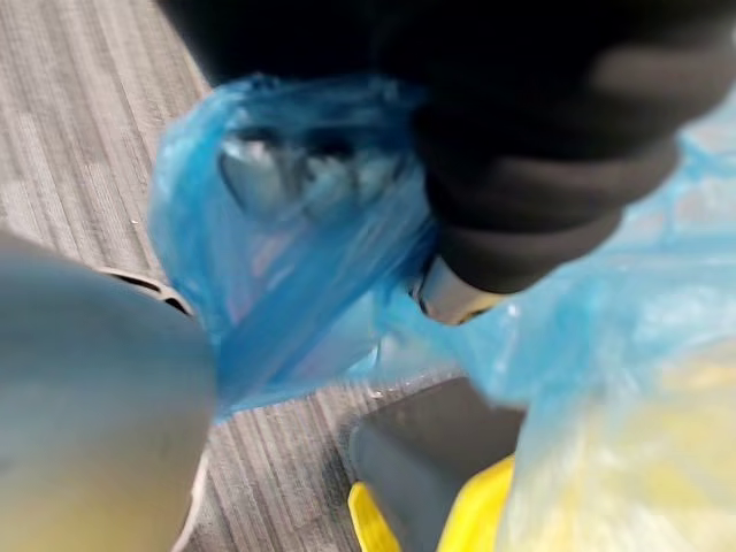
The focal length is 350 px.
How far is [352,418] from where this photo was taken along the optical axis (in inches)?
22.70

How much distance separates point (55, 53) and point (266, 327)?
69.5 centimetres

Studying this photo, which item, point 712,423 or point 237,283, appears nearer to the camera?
point 237,283

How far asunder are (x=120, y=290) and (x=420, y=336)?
9.9 cm

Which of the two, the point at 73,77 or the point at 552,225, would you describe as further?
the point at 73,77

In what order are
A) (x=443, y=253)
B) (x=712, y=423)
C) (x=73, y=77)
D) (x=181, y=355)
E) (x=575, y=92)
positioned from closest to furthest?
(x=575, y=92)
(x=443, y=253)
(x=181, y=355)
(x=712, y=423)
(x=73, y=77)

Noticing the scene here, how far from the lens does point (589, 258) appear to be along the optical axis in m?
0.131

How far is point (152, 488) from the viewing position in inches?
4.07

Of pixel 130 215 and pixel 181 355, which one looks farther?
pixel 130 215

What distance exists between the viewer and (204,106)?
0.258 ft

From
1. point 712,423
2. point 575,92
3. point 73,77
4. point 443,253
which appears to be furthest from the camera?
point 73,77

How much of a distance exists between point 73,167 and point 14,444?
0.593 metres

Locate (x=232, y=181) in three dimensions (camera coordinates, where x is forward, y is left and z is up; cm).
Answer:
(7.7, 3.2, 2.3)

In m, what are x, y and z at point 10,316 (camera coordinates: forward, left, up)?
(0.073, 0.078, -0.007)

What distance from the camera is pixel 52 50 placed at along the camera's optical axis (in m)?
0.507

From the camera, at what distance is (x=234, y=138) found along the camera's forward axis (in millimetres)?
72

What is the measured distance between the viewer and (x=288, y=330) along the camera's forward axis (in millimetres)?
109

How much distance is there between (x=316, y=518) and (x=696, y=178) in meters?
0.607

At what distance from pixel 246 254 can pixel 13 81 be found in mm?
683

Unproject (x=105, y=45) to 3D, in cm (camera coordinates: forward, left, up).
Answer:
(53.5, 42.1, 37.1)

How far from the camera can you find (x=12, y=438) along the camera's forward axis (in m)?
0.068

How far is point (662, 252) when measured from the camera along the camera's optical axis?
0.406ft

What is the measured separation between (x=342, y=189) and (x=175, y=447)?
98mm
